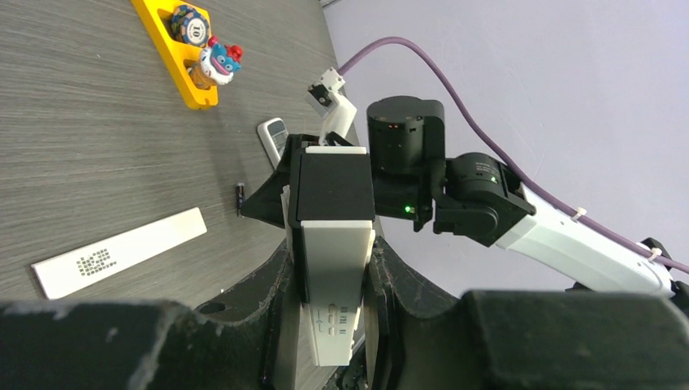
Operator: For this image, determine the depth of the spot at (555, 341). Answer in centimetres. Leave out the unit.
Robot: 3.2
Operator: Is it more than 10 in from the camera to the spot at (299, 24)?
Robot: Yes
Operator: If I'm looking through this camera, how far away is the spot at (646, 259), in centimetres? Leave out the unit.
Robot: 35.7
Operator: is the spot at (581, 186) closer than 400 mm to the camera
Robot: No
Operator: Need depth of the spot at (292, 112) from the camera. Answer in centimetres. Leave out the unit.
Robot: 59.7
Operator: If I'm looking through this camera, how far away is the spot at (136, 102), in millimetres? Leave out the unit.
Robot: 337
